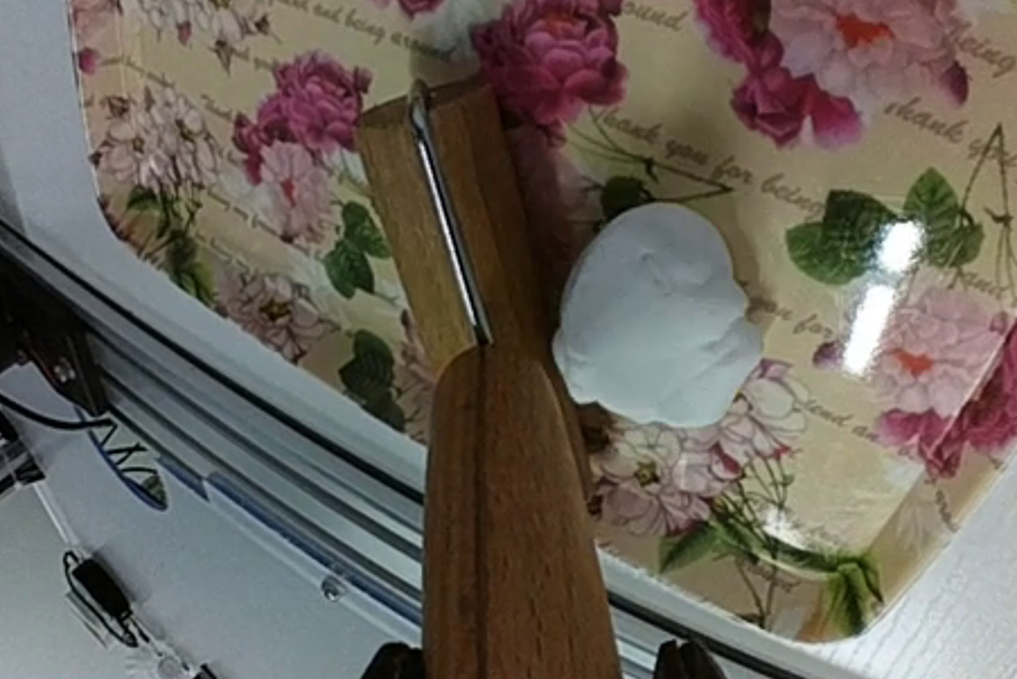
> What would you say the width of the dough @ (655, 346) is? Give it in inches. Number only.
1.6
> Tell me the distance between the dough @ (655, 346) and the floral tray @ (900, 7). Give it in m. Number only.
0.077
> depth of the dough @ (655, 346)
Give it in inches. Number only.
5.9
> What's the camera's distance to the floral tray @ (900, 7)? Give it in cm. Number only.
11.3
